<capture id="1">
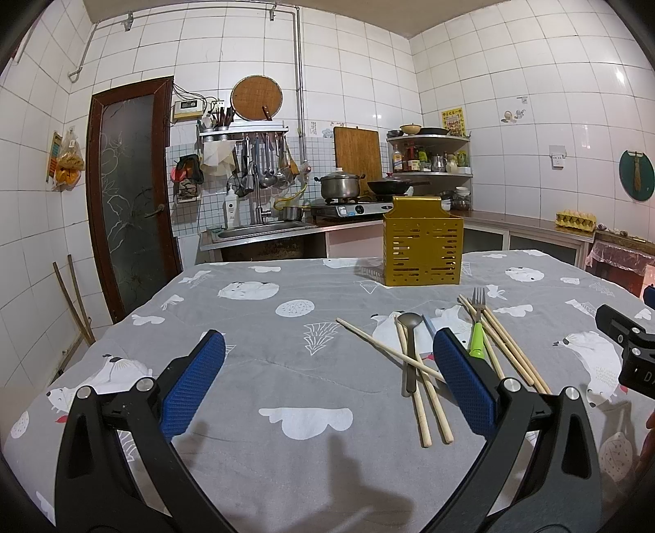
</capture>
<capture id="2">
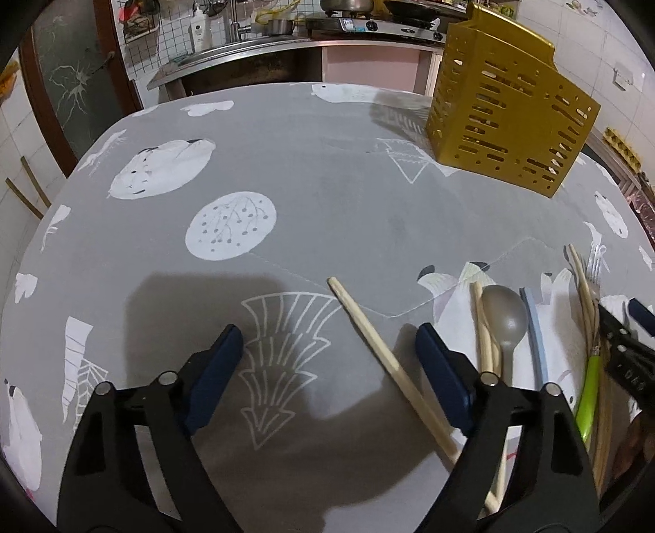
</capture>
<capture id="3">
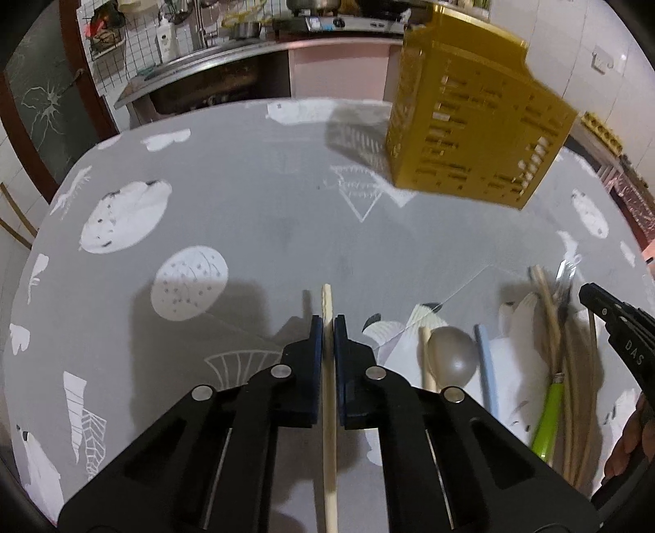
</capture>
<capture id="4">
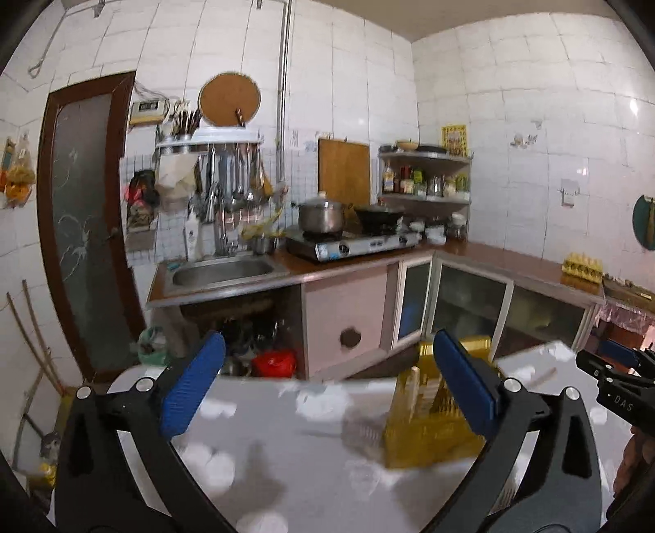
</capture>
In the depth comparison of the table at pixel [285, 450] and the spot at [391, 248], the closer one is the table at pixel [285, 450].
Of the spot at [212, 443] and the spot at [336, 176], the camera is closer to the spot at [212, 443].
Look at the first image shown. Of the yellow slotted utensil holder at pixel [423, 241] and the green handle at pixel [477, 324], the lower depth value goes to the green handle.
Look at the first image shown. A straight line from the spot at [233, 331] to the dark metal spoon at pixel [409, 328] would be 238 mm long.
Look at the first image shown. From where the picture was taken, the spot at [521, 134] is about 1323 mm away.
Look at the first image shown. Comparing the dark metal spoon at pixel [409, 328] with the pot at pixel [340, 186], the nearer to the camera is the dark metal spoon.
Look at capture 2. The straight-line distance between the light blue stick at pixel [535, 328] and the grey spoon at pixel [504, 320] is 27 mm.
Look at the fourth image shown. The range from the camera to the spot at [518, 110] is 1176 mm.
